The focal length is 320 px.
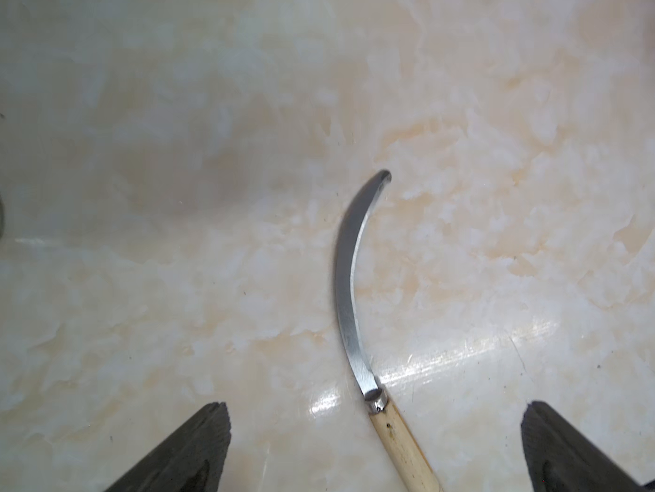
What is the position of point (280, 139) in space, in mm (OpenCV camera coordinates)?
(-32, -73, 238)

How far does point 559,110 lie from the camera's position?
0.240 metres

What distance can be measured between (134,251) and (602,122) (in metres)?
0.382

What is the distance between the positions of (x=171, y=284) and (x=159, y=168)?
7.6 centimetres

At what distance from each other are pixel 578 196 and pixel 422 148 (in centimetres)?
14.3

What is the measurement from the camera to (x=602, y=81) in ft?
0.787

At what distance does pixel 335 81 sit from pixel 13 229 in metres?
0.234

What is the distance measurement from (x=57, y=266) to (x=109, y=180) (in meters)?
0.063

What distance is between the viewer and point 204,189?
9.38 inches

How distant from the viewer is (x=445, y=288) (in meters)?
0.243

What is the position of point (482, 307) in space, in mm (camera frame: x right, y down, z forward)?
(128, 47, 244)

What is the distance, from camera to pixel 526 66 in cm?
23.9

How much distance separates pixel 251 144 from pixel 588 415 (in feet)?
1.157

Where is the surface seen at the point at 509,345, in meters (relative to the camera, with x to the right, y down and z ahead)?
(0.153, 0.078, 0.246)

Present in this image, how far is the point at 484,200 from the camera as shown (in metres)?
0.241

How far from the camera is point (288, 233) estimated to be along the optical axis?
0.240 metres

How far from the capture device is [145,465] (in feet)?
0.267

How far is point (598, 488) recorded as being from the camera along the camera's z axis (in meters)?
0.057
